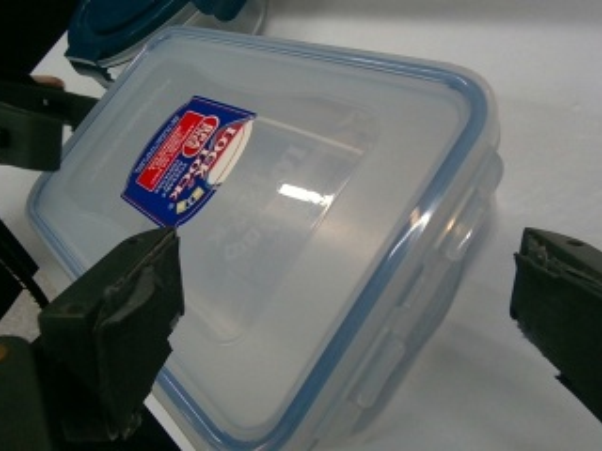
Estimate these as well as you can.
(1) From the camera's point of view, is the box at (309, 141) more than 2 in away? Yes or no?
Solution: Yes.
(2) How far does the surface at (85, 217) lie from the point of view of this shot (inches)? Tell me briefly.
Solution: The surface at (85, 217) sits about 7 in away.
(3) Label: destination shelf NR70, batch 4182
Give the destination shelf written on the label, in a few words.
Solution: Shelf NR70
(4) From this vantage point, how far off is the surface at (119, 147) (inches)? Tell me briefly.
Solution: About 7 in.
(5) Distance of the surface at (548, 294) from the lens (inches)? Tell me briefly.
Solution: About 3 in.
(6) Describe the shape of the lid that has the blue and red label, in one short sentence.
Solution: It is a flat rectangle with rounded corners.
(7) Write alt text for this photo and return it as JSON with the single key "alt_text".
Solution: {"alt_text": "A clear plastic food container with a blue-edged lid and a blue and red label on a white surface, with dark gripper fingers at the edges of the view."}
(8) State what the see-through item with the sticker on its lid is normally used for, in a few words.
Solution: Storing food
